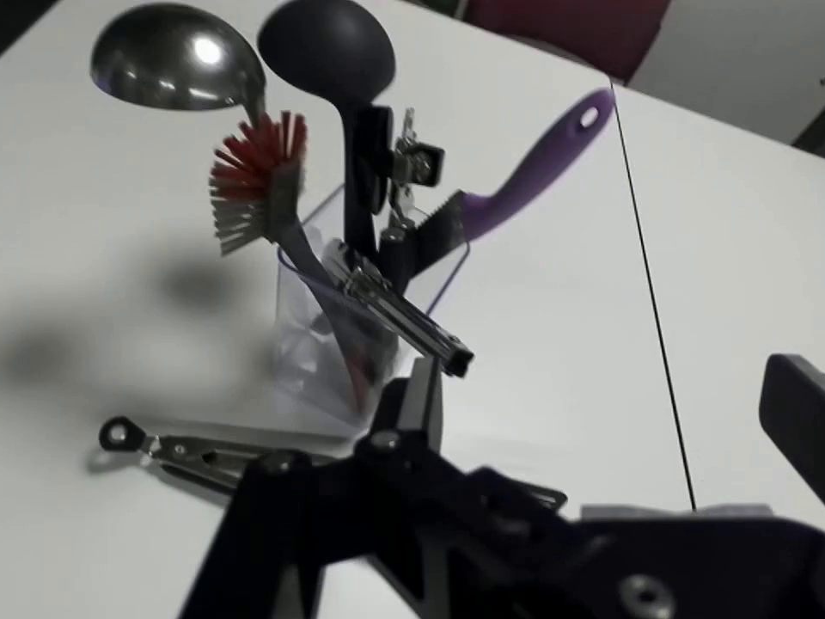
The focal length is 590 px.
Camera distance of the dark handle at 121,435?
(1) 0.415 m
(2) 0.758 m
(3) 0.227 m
1
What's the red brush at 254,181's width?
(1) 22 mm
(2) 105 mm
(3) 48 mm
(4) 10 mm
3
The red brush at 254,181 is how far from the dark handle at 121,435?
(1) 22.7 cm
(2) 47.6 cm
1
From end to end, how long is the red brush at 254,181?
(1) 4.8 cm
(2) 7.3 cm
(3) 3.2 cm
2
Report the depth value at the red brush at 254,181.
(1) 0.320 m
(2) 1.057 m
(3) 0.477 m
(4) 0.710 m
1
